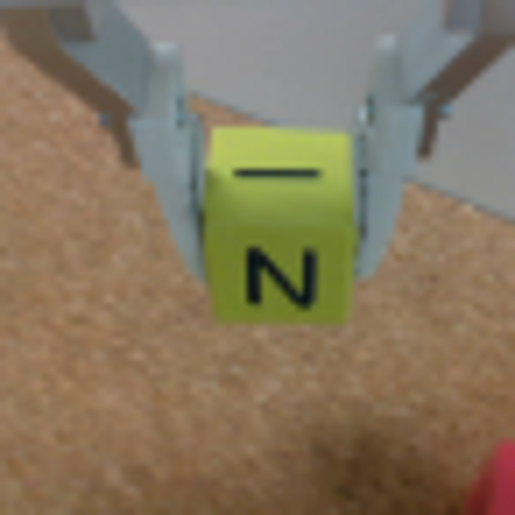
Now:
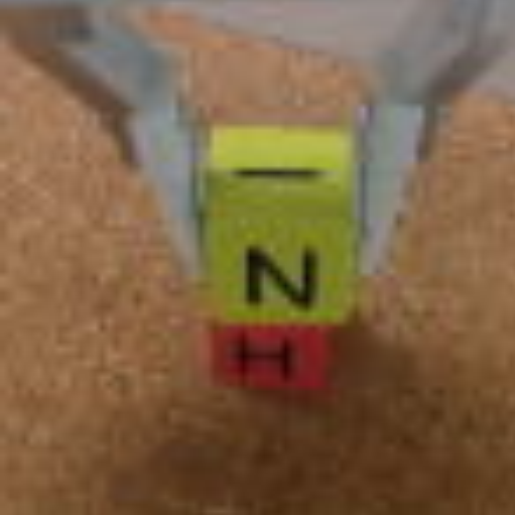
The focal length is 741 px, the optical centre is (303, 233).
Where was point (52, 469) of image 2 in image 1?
out of view
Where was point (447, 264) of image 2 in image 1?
out of view
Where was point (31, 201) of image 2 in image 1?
[268, 365]
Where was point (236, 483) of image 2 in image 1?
out of view
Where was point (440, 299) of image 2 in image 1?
out of view
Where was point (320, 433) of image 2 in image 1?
out of view
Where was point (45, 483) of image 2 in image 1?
out of view
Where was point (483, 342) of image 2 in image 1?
out of view
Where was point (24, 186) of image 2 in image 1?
[260, 348]
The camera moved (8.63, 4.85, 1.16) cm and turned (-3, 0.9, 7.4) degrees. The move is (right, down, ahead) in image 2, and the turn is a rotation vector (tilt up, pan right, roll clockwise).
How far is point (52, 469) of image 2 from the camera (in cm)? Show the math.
Match in image 1: out of view, so can't triangulate
Estimated depth ≈ 20.9 cm
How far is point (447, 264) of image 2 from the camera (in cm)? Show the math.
Match in image 1: out of view, so can't triangulate
Estimated depth ≈ 26.5 cm
